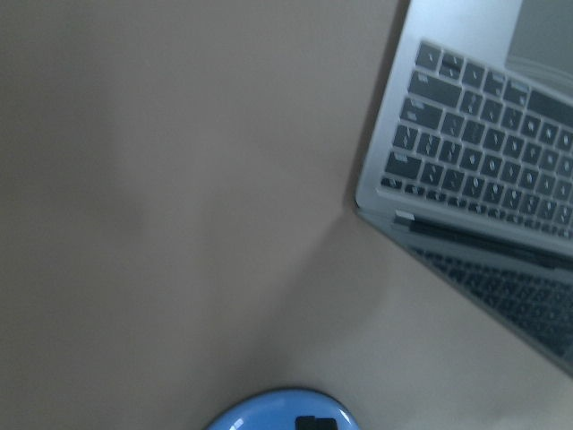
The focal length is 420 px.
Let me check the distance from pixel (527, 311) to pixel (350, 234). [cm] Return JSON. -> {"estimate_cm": 12.4}
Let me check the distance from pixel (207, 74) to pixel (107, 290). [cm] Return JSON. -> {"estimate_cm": 13.9}
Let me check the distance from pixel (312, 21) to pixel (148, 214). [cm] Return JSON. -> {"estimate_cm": 15.3}
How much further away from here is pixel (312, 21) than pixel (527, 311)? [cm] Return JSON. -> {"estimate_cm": 7.1}
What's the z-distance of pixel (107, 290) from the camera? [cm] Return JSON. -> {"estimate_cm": 24.5}
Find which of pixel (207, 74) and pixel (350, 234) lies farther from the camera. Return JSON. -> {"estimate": "pixel (350, 234)"}
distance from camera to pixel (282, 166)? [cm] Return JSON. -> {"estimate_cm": 26.4}
